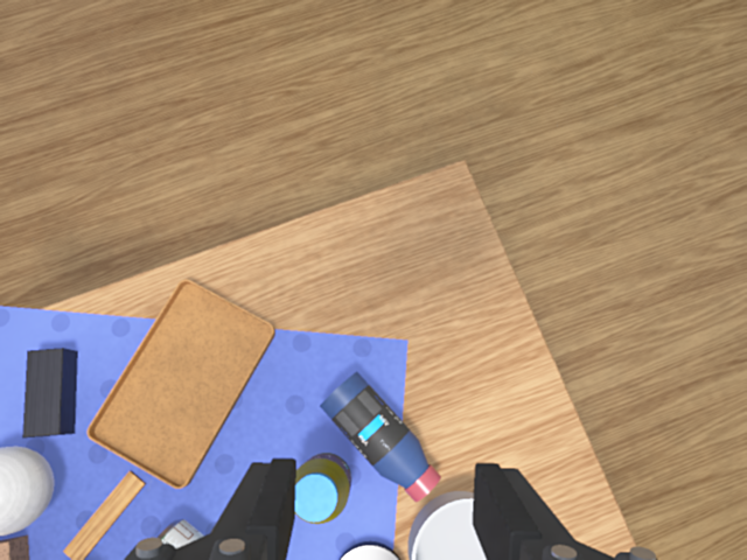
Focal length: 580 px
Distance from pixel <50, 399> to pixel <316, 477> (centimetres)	25 centimetres
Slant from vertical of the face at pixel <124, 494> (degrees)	90°
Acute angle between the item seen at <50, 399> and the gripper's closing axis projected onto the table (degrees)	84°
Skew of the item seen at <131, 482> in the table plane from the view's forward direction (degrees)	34°
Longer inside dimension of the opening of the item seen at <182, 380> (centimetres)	15 centimetres
